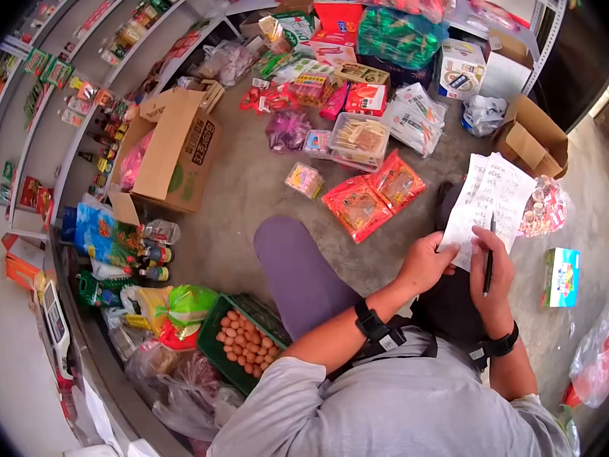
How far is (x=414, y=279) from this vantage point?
33.3 cm

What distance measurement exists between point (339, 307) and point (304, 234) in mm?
168

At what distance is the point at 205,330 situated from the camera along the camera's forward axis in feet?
3.051

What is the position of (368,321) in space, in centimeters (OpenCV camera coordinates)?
(10.1, 14.6, 33.9)

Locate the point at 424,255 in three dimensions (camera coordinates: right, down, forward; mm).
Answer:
(190, 42, 338)

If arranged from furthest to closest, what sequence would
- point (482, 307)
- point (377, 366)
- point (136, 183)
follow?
1. point (136, 183)
2. point (377, 366)
3. point (482, 307)

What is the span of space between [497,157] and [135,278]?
5.575 ft

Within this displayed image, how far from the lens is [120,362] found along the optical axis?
1.082 metres

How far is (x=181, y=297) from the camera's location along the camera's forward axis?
889mm

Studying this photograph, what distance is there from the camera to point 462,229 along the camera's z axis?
34.2 centimetres

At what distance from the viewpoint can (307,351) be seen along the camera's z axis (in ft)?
1.121

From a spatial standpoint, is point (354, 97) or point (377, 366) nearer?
point (377, 366)

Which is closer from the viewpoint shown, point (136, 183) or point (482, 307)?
point (482, 307)

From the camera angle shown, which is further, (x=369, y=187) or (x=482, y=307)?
(x=369, y=187)

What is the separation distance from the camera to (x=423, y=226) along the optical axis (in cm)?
87.3

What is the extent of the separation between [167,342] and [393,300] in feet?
3.402

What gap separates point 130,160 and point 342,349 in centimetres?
132.8

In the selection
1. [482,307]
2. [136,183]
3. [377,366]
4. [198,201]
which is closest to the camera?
[482,307]

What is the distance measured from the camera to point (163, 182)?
2.870ft

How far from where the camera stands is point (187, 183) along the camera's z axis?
111.4 cm

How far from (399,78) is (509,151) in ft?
1.982

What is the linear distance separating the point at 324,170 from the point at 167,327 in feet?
3.417

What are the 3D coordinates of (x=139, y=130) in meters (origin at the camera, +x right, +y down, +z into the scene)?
(-0.984, -0.595, 1.056)
